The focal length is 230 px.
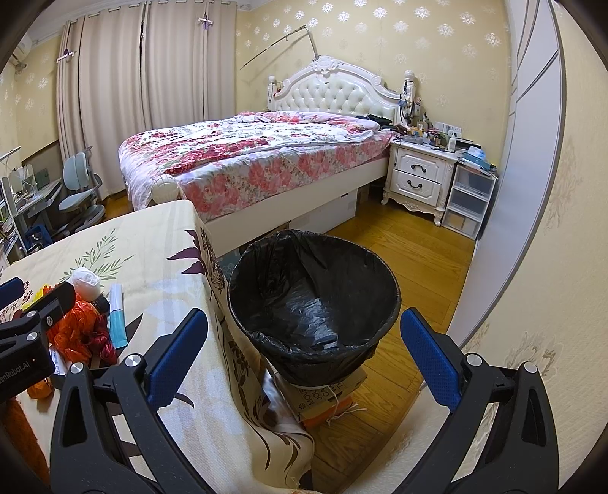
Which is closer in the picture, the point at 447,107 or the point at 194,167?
the point at 194,167

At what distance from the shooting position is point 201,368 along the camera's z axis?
7.12 inches

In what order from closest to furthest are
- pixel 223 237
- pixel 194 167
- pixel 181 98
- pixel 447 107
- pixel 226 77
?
pixel 194 167, pixel 223 237, pixel 447 107, pixel 181 98, pixel 226 77

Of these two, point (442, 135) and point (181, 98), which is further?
point (181, 98)

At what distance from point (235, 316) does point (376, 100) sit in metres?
2.243

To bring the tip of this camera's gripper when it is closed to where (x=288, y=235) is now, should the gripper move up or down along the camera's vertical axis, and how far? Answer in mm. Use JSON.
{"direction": "up", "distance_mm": 56}

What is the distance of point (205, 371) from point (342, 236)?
1371mm

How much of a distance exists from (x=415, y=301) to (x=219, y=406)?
1079 millimetres

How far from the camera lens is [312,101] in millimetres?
2255

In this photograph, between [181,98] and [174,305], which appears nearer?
[174,305]

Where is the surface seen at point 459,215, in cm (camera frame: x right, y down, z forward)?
(118.2, -22.8, 149.7)

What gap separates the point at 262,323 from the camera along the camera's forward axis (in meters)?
0.346

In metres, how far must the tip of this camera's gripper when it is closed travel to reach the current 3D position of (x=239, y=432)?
0.126

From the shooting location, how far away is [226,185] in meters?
0.810

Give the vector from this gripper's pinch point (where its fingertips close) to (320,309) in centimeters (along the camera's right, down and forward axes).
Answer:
(3.0, 8.6, 31.0)

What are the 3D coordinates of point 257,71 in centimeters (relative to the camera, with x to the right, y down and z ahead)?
(-67.8, -247.6, 261.0)

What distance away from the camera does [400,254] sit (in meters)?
1.341

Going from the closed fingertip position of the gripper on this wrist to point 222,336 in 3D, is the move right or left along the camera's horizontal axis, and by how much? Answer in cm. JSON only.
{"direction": "left", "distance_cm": 10.1}

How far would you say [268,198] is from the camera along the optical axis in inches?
39.13

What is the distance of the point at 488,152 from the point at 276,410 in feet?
7.287

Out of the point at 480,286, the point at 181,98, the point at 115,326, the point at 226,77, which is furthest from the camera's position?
the point at 226,77

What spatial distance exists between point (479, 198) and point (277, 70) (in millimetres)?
2763

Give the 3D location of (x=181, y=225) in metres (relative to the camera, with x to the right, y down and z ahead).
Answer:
(-0.221, -0.035, 0.377)

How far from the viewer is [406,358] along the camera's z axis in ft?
2.586

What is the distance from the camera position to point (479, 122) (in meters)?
1.337

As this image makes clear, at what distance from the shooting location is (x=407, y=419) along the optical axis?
1.695ft

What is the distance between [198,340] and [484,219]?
1.919 meters
